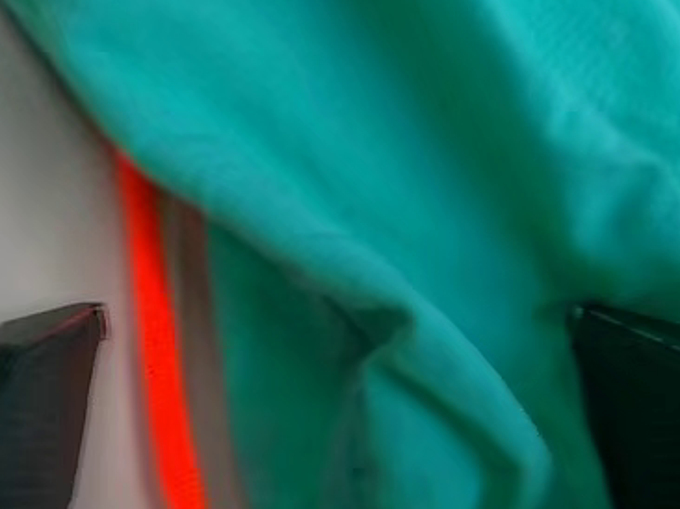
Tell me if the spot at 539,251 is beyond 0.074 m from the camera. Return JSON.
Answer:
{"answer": true}
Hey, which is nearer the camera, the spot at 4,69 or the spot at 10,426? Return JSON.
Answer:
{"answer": "spot at 10,426"}
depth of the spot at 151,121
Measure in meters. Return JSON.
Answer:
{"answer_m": 0.090}
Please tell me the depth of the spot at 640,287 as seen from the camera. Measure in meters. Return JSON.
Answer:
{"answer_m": 0.095}
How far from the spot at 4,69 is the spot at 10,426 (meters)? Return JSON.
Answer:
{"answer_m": 0.051}
